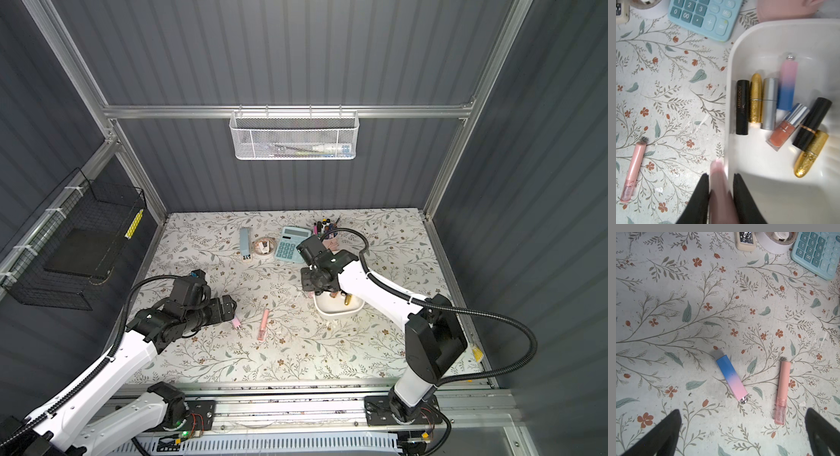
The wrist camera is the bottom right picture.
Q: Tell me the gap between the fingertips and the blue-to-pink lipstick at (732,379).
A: 10.1 cm
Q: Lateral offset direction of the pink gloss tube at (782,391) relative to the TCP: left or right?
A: right
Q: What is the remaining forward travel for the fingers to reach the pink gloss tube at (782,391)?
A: 10.4 cm
